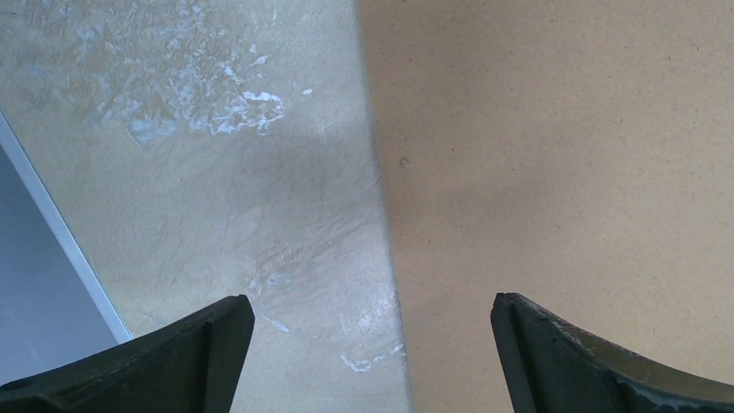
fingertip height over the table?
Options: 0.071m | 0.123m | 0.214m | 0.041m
0.071m
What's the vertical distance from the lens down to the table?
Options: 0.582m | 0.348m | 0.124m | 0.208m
0.208m
